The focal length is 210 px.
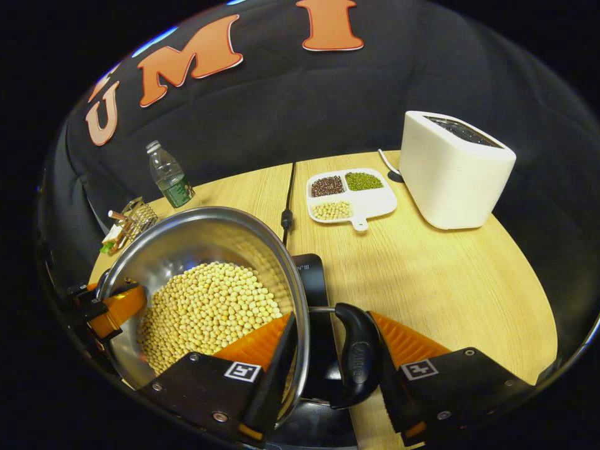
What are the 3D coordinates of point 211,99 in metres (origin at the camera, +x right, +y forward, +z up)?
(-0.216, 0.334, 0.322)

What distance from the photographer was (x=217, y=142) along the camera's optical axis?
1.455 ft

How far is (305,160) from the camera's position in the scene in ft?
1.678

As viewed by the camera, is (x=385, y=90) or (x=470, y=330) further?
(x=385, y=90)

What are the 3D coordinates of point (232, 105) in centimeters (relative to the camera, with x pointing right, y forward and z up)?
(-16.6, 35.8, 30.5)

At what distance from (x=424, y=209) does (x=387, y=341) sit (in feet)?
0.788

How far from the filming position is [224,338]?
0.152 metres

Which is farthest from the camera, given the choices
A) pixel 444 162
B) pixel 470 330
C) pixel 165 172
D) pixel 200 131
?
pixel 200 131

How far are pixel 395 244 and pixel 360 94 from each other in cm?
36.6

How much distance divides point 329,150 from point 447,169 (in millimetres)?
343

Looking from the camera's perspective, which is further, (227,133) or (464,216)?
(227,133)

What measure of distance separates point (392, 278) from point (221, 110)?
503mm

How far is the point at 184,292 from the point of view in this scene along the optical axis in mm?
200

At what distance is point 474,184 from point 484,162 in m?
0.037

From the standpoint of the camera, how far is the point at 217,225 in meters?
0.202

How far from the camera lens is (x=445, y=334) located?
13.7cm

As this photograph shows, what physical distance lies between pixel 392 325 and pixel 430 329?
10.4 cm

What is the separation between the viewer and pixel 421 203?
0.261 m

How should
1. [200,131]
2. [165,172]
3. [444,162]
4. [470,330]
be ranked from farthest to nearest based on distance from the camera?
[200,131], [165,172], [444,162], [470,330]

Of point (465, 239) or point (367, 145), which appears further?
point (367, 145)

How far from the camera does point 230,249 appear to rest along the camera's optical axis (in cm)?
21.6

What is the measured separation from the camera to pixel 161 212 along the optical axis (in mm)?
484

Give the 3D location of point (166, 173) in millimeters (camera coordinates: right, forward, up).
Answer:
(-268, 317, 114)
